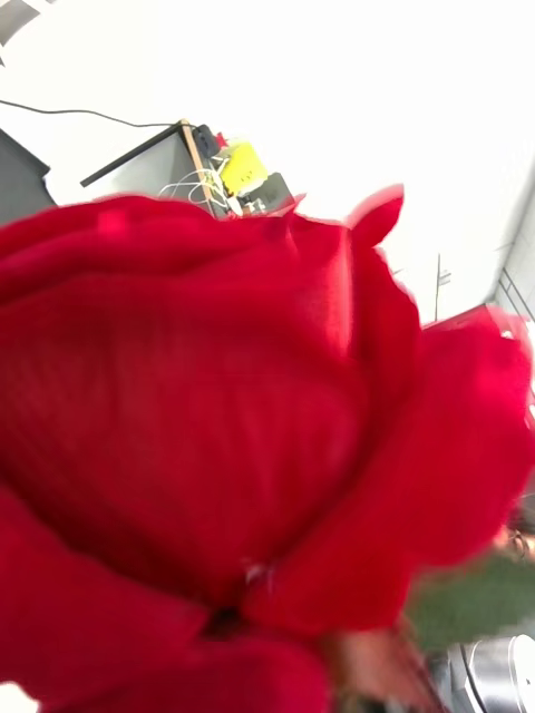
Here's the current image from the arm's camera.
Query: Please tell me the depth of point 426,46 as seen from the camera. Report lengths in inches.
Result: 79.2 in
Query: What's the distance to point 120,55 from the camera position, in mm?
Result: 1682 mm
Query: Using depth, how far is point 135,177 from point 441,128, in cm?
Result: 176.2 cm
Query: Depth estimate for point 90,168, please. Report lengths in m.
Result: 2.156 m
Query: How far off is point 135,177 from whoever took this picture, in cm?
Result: 227.4 cm
